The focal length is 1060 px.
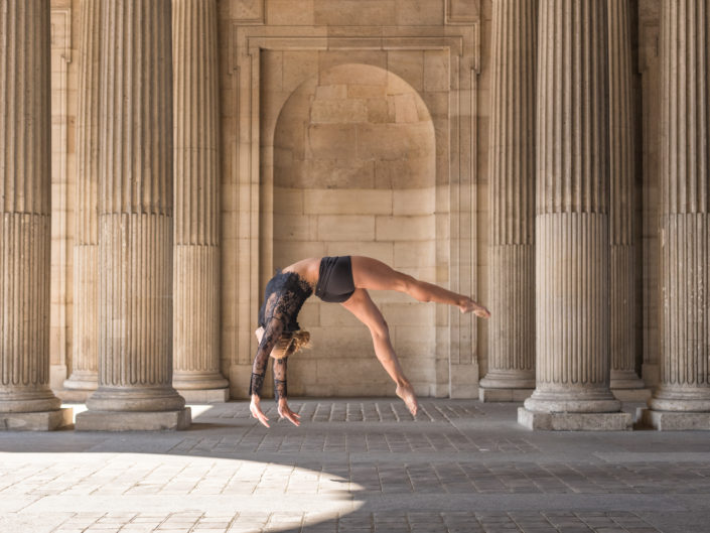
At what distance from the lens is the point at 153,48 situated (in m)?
22.7

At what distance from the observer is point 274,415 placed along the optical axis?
1025 inches

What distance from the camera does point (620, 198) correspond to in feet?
98.0

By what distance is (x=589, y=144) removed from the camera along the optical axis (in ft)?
74.2

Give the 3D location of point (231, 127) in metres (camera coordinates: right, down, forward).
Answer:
(-3.78, -4.24, 32.47)

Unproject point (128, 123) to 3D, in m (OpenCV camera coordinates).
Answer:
(-4.79, -3.02, 22.50)

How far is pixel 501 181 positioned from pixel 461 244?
296cm

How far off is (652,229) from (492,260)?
5.95m

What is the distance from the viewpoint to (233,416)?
25781mm

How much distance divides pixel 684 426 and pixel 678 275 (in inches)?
125

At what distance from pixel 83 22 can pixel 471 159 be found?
1212cm

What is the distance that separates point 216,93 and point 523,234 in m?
9.99

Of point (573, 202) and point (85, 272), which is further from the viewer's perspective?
point (85, 272)

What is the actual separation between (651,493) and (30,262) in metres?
13.9

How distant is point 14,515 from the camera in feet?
41.5

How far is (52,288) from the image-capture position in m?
32.3

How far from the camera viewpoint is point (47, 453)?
1844 centimetres

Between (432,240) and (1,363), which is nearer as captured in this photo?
(1,363)

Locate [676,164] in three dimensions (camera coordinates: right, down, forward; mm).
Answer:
(6920, -2191, 22922)

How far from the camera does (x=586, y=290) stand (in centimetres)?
2223
